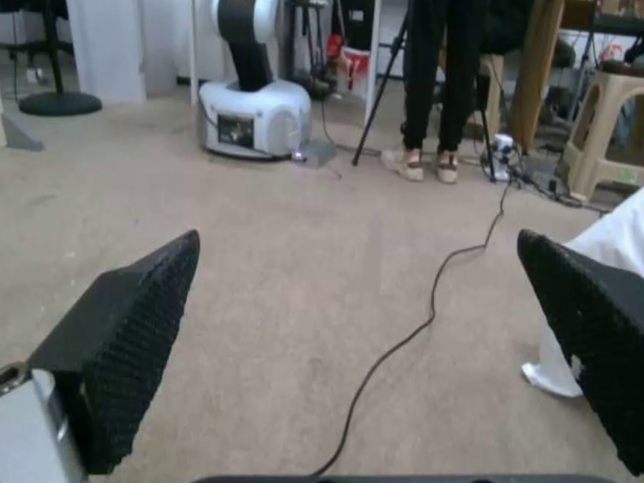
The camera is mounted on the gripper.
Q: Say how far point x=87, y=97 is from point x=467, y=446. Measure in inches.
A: 95.8
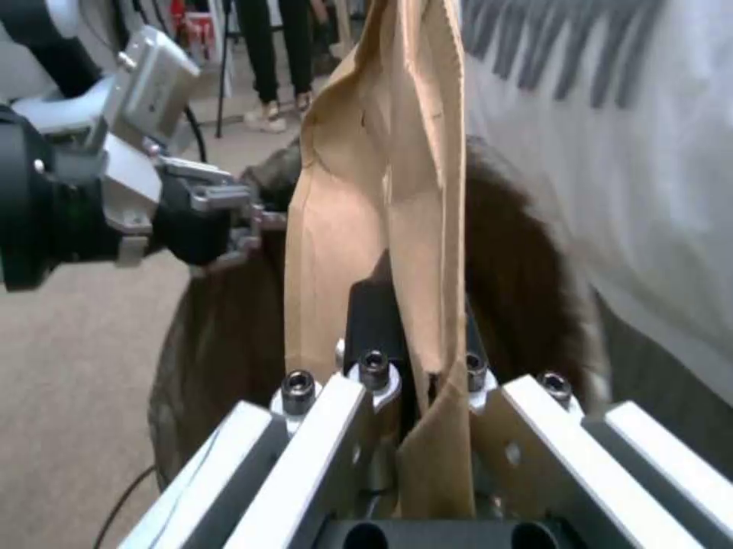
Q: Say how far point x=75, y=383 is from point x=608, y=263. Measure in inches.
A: 42.9
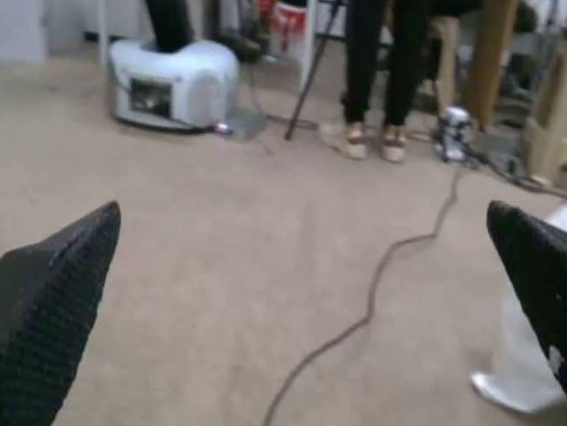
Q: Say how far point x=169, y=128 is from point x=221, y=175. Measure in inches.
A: 16.4
